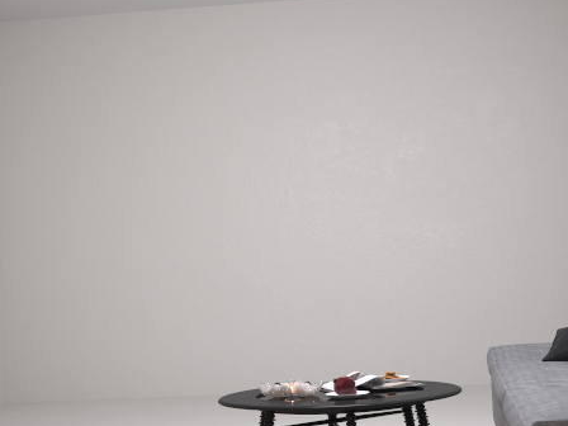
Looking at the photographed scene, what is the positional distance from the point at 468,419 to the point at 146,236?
11.8ft

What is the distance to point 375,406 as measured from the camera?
12.7 ft

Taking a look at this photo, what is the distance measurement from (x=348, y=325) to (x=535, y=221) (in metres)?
1.73

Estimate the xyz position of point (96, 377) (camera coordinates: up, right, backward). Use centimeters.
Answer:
(-137, -156, -939)

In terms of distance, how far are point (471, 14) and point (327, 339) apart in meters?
2.87

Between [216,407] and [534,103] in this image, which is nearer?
[216,407]

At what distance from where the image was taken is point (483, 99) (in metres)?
9.05

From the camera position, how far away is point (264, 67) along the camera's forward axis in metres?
9.33

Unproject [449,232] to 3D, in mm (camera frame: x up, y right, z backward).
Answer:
(-160, 1338, -9033)

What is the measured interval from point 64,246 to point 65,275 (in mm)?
245

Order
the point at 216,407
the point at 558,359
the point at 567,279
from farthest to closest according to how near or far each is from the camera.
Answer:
the point at 567,279 > the point at 216,407 > the point at 558,359

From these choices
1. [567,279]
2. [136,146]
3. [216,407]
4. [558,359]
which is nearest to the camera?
[558,359]

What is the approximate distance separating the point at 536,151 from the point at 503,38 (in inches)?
37.4

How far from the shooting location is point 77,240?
9.48 meters

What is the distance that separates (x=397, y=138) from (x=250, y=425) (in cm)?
305

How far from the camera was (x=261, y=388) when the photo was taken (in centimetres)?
433

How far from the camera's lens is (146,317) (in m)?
9.35

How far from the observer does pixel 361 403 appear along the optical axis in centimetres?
388

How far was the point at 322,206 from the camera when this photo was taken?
919 centimetres

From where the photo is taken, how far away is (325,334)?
9.13 metres

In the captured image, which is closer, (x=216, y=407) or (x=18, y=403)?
(x=216, y=407)

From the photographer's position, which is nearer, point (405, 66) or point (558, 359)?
point (558, 359)

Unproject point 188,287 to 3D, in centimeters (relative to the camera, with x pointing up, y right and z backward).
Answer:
(-62, -79, -931)
